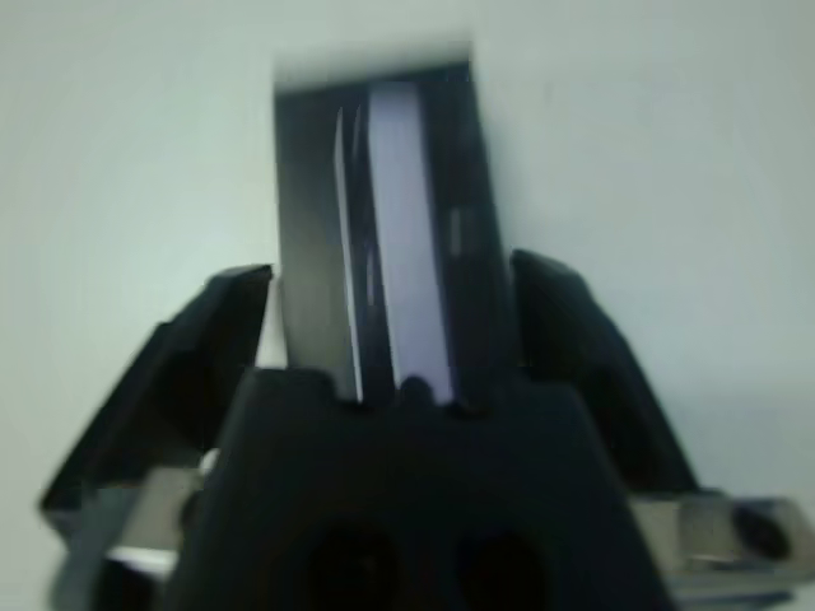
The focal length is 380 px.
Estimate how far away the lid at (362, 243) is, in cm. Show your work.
Real size: about 5.9 cm
Endpoints: (280, 254), (496, 226)
Size in the image = sqrt((496 - 280)^2 + (254 - 226)^2) = 218 px
Distance from the camera = focal length * real size / size in the image = 380 * 5.9 / 218 = 10.3 cm
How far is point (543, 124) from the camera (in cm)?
12.7
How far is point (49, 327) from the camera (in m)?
0.138
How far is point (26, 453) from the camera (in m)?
0.132
